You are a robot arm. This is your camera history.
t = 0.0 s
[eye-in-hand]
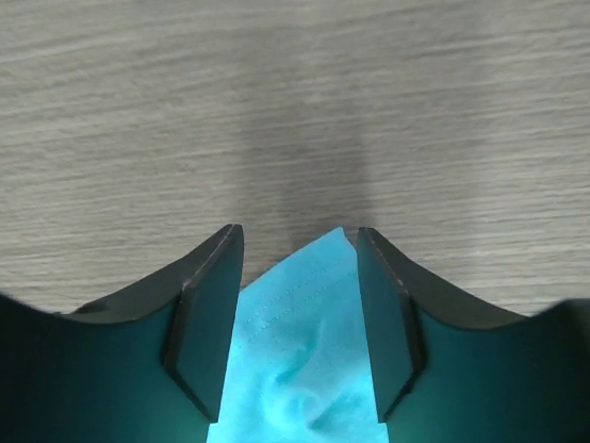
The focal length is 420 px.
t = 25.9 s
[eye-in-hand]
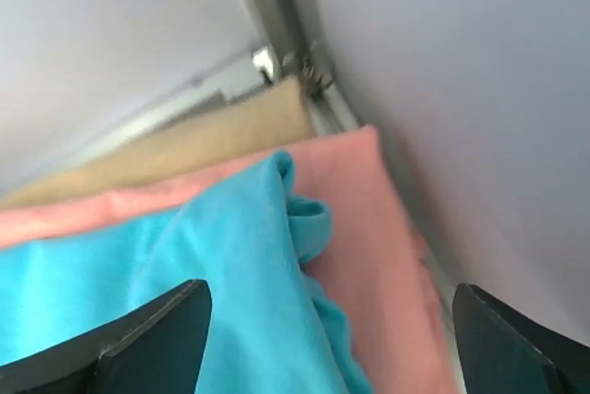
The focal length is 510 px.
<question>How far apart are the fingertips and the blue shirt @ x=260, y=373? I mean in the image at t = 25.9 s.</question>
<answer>Around 3.7cm to the blue shirt @ x=260, y=373.</answer>
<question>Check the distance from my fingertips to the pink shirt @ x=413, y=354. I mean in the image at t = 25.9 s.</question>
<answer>The gap is 7.1cm.</answer>
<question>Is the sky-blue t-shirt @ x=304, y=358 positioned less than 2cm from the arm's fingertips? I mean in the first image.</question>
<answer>no</answer>
